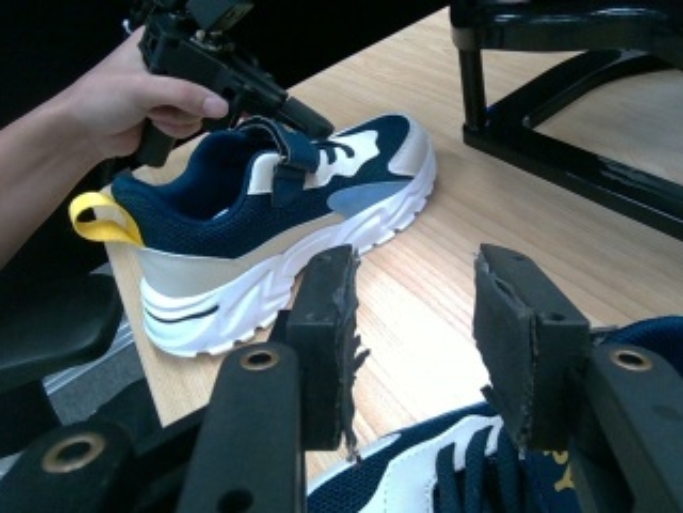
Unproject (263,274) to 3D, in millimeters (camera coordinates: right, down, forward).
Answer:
(-45, 11, 279)

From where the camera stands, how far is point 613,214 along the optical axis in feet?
0.875

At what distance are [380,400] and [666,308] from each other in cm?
14.8

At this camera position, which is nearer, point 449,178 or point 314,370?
point 314,370

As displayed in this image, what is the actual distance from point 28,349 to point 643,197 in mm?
441

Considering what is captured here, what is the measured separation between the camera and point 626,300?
0.226 metres

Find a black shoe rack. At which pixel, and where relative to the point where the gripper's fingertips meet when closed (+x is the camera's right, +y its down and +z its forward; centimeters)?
(630, 182), offset (15.6, -5.1, 15.3)

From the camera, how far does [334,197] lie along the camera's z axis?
28.9 cm

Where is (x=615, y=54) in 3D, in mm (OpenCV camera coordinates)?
(228, -168, 366)

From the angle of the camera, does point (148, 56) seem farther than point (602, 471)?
Yes

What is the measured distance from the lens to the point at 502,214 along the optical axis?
0.295m

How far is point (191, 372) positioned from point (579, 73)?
14.46 inches

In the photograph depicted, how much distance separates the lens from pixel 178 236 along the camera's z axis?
0.254 m

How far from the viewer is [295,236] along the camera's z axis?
0.937 feet

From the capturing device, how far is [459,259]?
0.916 ft

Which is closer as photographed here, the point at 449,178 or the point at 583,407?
the point at 583,407

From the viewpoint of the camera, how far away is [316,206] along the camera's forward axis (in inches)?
11.27

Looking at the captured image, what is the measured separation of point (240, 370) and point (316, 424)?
19 millimetres
